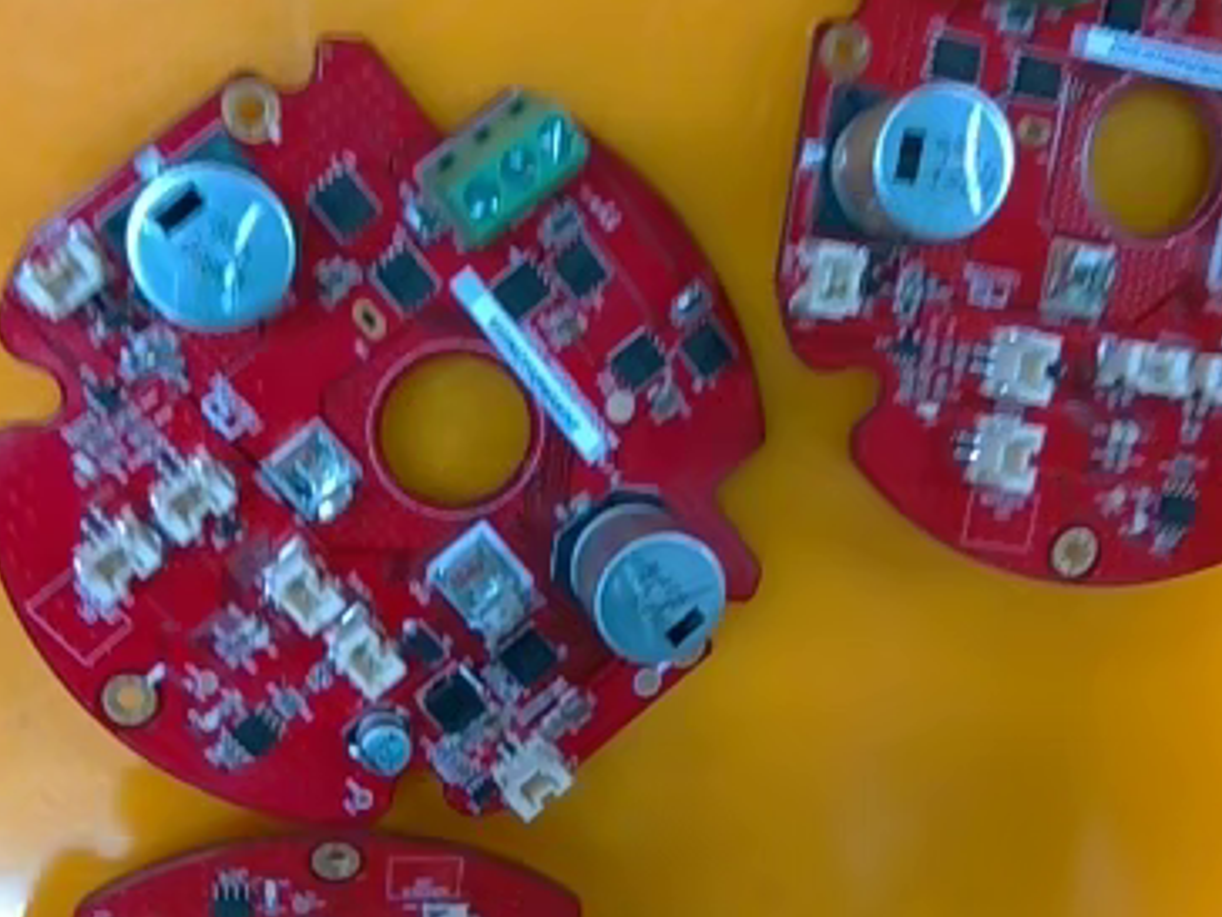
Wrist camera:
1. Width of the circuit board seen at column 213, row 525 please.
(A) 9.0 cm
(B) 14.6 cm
A
